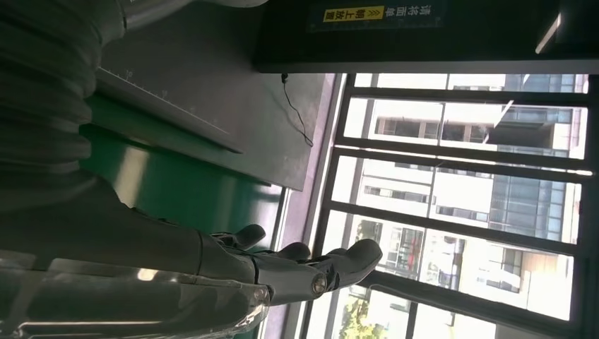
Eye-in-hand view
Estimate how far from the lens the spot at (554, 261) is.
~1.86 meters
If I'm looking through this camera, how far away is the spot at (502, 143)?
~2.11 meters
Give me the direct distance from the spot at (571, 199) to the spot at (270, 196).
~2.08 meters
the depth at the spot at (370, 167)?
~2.51 meters
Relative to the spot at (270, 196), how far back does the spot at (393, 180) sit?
~1.63 meters
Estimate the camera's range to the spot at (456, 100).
~2.28 meters
